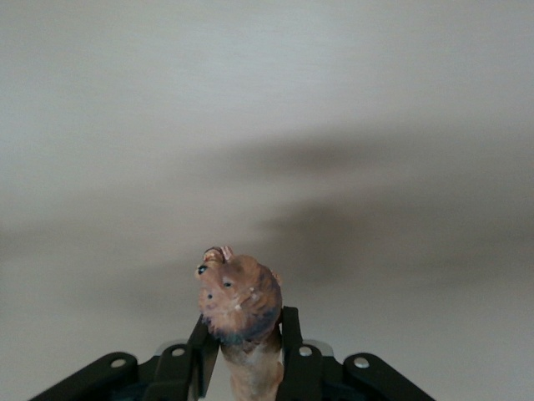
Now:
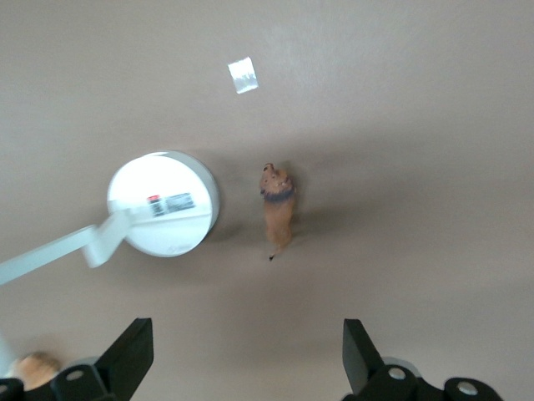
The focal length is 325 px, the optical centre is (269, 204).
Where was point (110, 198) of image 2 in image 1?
out of view
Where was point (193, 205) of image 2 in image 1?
out of view
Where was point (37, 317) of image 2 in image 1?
out of view
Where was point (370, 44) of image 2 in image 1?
[100, 53]
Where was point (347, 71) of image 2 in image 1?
[78, 87]
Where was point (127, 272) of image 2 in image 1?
out of view
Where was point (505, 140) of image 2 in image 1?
[289, 182]
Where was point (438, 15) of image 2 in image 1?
[178, 17]
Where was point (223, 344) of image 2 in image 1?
out of view
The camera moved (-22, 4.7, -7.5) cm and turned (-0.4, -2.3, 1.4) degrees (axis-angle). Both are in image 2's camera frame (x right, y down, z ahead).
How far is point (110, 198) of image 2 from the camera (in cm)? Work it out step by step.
Match in image 1: out of view, so can't triangulate
Depth ≈ 35.9 cm
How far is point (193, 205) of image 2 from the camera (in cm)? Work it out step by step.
Match in image 1: out of view, so can't triangulate
Depth ≈ 36.2 cm
